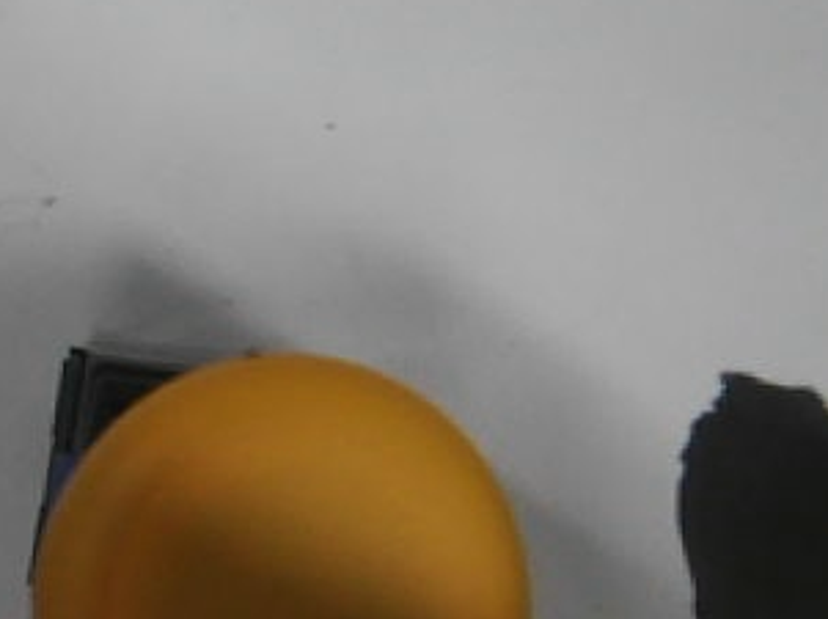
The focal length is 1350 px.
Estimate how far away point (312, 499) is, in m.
0.104
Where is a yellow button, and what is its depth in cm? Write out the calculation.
Pixel: (284, 603)
Endpoints: (37, 614), (526, 614)
Apparent size = 526 - 37 = 489 px
Physical size ~ 3.8 cm
Depth = focal length * physical size / apparent size = 1350 * 3.8 / 489 = 10.5 cm
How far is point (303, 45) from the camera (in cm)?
18.4
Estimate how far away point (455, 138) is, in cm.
18.6
